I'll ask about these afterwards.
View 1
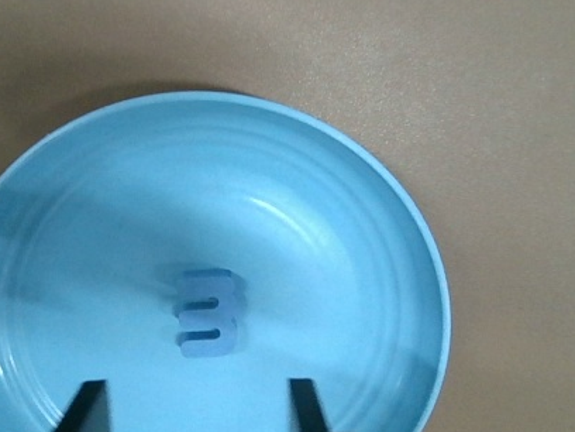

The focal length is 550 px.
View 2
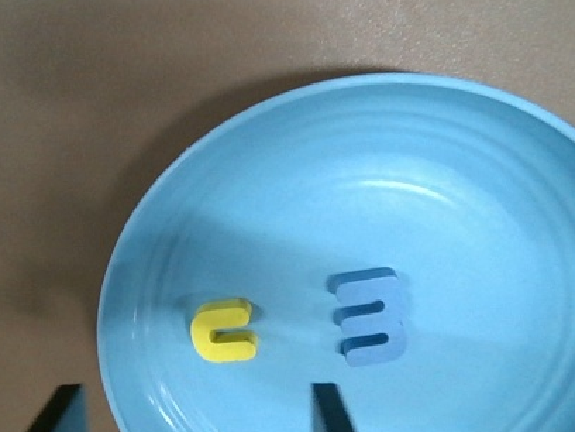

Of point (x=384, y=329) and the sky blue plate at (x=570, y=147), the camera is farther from point (x=384, y=329).
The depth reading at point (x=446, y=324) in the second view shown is 9 inches.
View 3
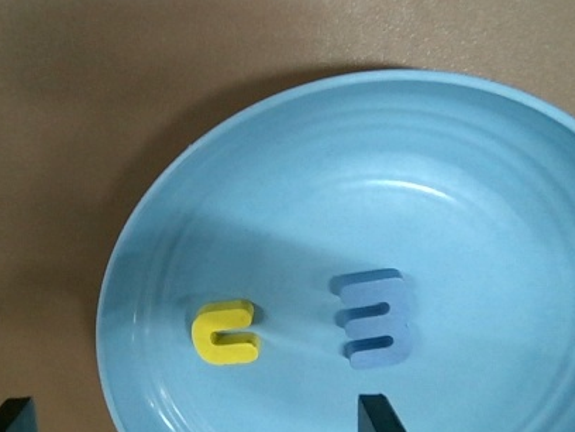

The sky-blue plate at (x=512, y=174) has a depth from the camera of 8 inches.
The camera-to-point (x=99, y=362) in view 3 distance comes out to 8 inches.
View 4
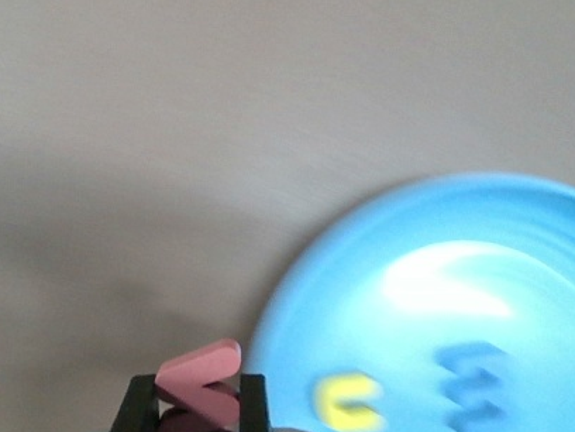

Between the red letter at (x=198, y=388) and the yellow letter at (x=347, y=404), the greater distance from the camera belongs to the yellow letter.
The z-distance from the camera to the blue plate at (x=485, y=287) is 10 inches.
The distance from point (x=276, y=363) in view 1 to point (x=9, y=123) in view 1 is 6 inches.
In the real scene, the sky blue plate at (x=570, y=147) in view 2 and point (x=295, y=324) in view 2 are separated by 4 inches, point to point.
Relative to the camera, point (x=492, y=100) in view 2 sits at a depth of 7 inches.
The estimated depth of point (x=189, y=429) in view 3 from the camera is 9 inches.
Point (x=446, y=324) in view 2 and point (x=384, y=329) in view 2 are 1 inch apart.
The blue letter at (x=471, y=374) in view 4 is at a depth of 10 inches.
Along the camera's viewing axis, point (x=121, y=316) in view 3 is 8 inches out.
